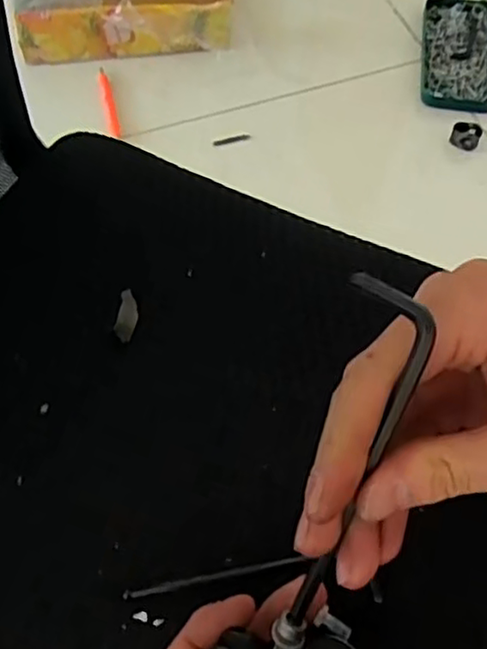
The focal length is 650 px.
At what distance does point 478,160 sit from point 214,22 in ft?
1.538

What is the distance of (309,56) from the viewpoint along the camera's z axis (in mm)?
1094

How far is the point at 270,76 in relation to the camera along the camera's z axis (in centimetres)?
106.6

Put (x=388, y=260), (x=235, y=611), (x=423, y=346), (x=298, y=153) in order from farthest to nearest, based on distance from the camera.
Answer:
(x=298, y=153) → (x=388, y=260) → (x=235, y=611) → (x=423, y=346)

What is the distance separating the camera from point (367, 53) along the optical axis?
43.51 inches

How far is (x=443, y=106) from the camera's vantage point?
104.5 cm

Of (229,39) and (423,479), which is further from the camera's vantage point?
(229,39)

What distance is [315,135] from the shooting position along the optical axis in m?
1.011

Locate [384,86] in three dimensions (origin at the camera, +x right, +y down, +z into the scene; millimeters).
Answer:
(230, -390, 1061)

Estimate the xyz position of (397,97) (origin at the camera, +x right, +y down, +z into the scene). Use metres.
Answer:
(0.248, -0.367, 1.048)

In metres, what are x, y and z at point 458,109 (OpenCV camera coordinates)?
(0.340, -0.340, 1.029)

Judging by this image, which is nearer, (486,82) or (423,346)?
(423,346)

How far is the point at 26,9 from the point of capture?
96.7 centimetres

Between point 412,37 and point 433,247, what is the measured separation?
40.2 centimetres

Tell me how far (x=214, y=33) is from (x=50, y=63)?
26.8 cm

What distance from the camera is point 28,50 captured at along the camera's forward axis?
1.013 meters

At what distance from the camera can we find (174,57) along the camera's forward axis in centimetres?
104.2

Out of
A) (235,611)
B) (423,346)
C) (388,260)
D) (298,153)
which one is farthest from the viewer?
(298,153)

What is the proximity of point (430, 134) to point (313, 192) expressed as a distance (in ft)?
0.696

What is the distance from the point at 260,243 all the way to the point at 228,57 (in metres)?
0.790

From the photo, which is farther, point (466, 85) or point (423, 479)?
point (466, 85)

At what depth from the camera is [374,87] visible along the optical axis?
3.488ft

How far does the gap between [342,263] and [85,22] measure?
2.717 feet
